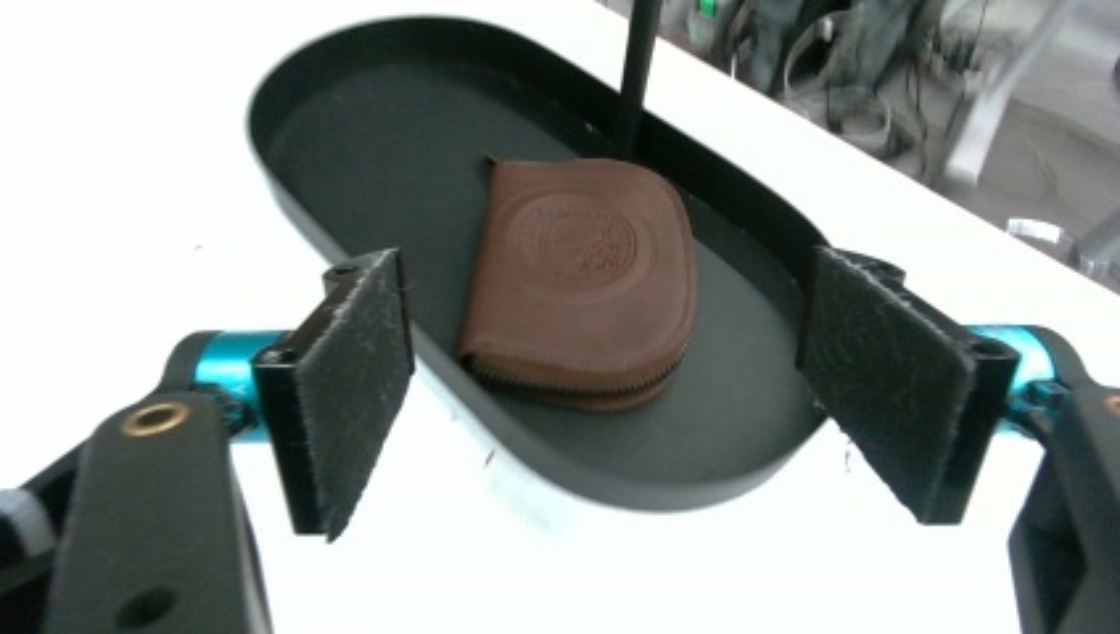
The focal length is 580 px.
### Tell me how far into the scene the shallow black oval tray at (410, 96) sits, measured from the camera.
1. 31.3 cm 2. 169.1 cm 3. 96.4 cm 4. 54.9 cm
1.

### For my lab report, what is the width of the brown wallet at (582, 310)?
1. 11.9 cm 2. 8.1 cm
2.

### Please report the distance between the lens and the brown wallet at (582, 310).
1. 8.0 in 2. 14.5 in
1.

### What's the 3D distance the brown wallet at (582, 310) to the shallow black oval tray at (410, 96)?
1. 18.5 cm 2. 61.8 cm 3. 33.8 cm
1.

